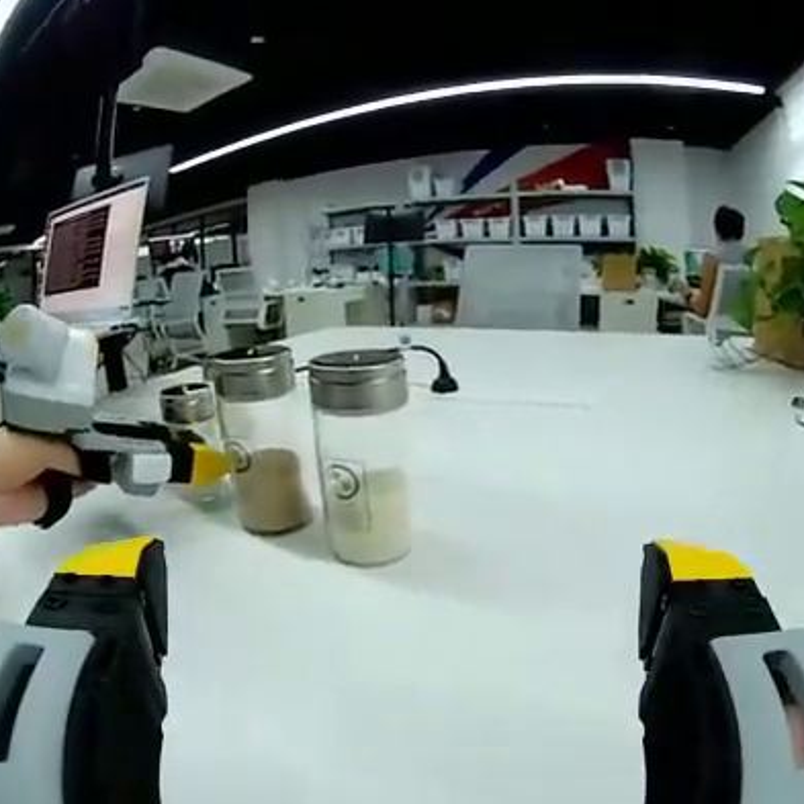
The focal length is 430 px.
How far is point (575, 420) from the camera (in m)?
0.457
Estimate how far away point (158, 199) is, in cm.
160.9
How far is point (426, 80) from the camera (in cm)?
349.6
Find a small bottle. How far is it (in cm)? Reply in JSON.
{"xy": [359, 385], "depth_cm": 21.7}
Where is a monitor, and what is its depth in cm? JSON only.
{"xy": [91, 256], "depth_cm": 61.4}
